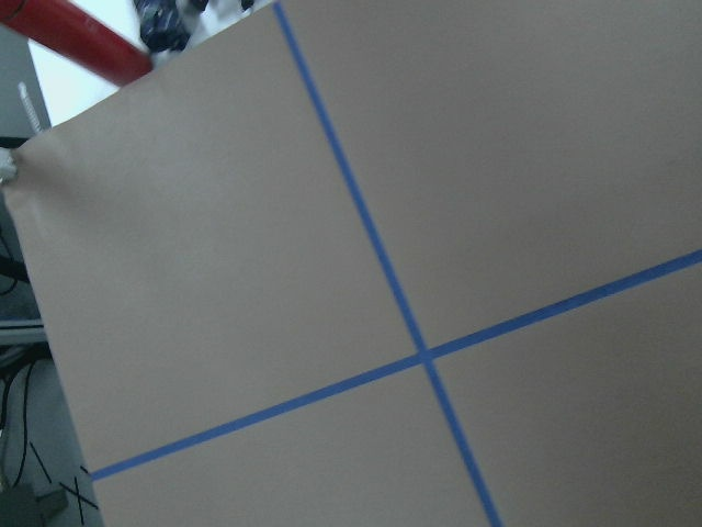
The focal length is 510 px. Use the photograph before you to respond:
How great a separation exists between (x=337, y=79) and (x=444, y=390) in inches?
12.36

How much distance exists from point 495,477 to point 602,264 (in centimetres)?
20.4

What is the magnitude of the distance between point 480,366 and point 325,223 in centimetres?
19.6

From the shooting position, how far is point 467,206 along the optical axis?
462mm

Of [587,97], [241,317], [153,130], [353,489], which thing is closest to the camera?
[587,97]

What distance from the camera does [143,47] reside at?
0.599m

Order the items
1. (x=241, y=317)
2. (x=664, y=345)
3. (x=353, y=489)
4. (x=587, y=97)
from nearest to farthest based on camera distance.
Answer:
(x=664, y=345) < (x=587, y=97) < (x=353, y=489) < (x=241, y=317)

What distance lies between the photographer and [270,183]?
513mm

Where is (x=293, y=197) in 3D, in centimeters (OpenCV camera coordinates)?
(-5.8, -6.9, 50.6)

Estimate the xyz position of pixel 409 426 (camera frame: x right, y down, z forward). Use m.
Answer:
(0.053, 0.145, 0.463)

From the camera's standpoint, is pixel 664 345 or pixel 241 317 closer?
pixel 664 345

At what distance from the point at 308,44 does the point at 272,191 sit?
0.500 feet

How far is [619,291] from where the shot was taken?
16.76 inches

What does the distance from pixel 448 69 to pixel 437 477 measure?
371 mm

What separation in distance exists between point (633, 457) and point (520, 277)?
17.1 centimetres

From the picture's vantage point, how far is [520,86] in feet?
1.498

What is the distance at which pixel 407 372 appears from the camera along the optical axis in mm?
467

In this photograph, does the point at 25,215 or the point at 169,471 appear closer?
the point at 169,471

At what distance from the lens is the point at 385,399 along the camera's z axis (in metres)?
0.470

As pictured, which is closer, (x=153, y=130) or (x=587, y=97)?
(x=587, y=97)

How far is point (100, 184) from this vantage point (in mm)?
566

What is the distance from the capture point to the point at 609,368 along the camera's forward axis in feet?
1.391

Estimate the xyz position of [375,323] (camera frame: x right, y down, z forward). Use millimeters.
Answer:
(23, 53, 477)
